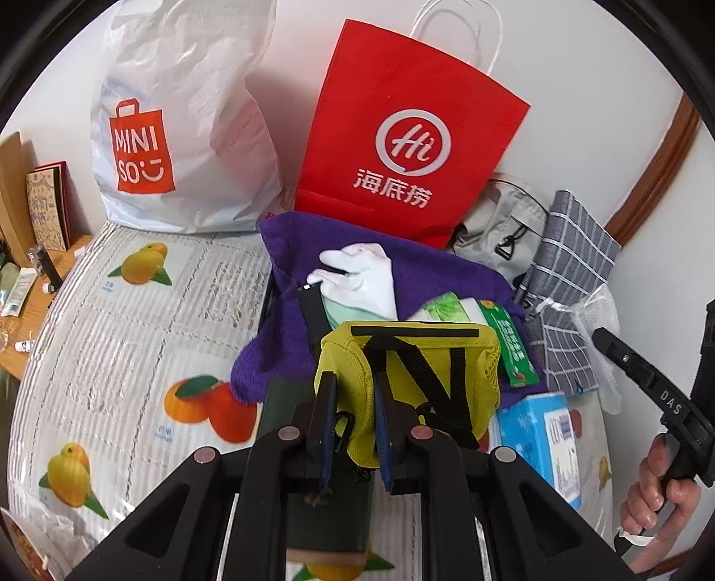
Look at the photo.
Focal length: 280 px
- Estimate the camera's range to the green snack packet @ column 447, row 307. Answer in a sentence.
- I'd estimate 0.289 m.
